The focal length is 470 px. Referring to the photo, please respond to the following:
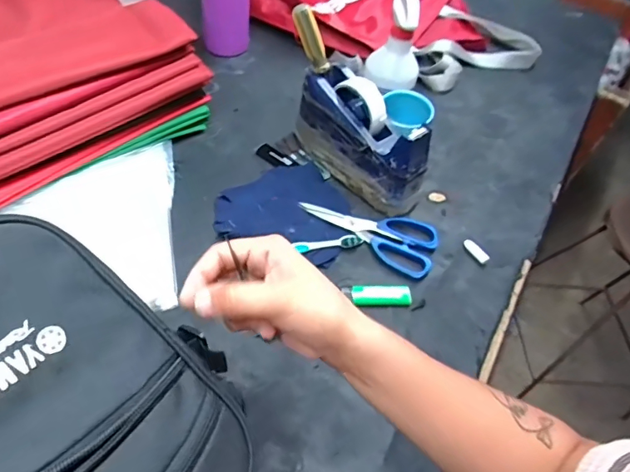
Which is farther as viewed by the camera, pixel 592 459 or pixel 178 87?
pixel 178 87

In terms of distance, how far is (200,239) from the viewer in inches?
22.46

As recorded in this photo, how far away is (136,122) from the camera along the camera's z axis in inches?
24.65

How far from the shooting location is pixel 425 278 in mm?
582

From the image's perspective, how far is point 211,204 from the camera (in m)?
0.602

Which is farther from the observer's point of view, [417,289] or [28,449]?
[417,289]

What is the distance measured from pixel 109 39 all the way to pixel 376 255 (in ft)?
1.424

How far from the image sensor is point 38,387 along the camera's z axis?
9.07 inches

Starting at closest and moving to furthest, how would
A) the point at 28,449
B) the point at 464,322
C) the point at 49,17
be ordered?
the point at 28,449
the point at 464,322
the point at 49,17

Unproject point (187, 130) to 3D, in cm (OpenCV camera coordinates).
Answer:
(-18.4, -15.3, 67.2)

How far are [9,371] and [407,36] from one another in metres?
0.611

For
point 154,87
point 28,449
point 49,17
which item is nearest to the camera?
point 28,449

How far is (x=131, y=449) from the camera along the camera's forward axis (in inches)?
9.76

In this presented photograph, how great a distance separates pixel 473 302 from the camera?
0.564 m

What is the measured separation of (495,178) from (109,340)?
61.4 cm

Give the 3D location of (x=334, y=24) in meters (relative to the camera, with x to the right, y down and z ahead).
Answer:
(0.035, -0.376, 0.845)

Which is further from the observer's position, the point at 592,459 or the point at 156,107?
the point at 156,107

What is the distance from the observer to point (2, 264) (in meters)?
0.233

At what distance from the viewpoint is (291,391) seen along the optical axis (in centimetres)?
47.2

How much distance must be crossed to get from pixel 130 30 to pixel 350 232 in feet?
1.272

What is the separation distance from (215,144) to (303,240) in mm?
208

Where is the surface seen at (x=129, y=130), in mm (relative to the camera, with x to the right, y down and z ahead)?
(-250, -143, 623)

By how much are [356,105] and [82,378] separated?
0.471 metres
